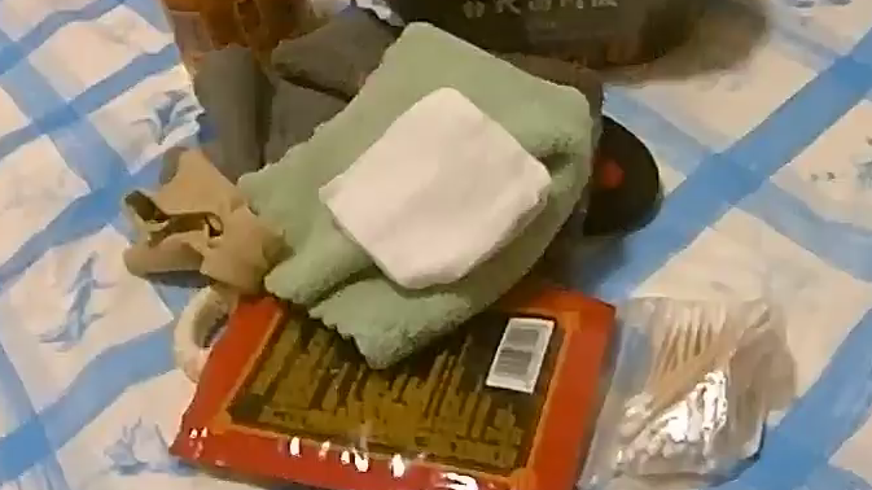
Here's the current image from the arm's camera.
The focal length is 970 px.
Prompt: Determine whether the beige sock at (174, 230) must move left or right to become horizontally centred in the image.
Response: Right

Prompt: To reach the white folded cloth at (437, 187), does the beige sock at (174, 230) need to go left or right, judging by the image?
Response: Right

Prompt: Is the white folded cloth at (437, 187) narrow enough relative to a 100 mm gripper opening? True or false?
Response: True

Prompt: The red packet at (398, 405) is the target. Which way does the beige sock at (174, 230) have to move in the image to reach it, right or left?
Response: Right

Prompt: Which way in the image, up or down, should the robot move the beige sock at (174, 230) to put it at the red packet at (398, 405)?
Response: Down

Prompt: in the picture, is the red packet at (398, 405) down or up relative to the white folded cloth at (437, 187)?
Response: Down

